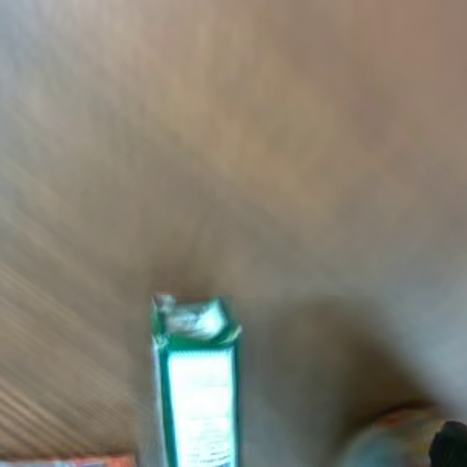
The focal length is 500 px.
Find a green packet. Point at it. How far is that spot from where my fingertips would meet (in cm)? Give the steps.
Where the fingertips would meet: pixel (173, 454), depth: about 9.5 cm
Green packet: pixel (194, 327), depth: about 15.8 cm
Forward = object depth - fingertip depth = 15.8 - 9.5 = 6.3 cm
Right of the fingertips: about 0.6 cm
Down from the fingertips: about -1.8 cm
Total distance = sqrt(forward^2 + right^2 + down^2) = sqrt(6.3^2 + 0.6^2 + (-1.8)^2) = 6.6 cm
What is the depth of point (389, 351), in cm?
18.8
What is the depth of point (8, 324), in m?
0.188
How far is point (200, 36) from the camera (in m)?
0.149
